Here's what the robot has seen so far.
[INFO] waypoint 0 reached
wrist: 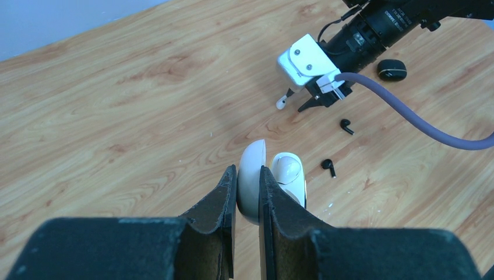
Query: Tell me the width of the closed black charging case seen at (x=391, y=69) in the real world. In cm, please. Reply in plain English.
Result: Width-wise, the closed black charging case seen at (x=391, y=69) comes in at 5 centimetres.
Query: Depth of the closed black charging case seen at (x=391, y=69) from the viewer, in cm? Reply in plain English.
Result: The z-distance from the camera to the closed black charging case seen at (x=391, y=69) is 47 centimetres.
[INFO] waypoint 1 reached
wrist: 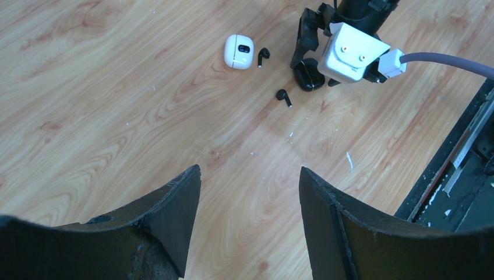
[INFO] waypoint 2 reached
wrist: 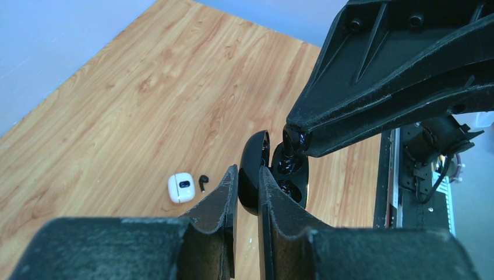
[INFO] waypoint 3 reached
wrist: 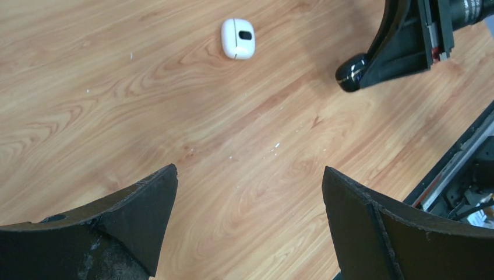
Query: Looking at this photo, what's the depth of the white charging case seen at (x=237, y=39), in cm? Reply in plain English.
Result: The camera sees the white charging case seen at (x=237, y=39) at a depth of 33 centimetres.
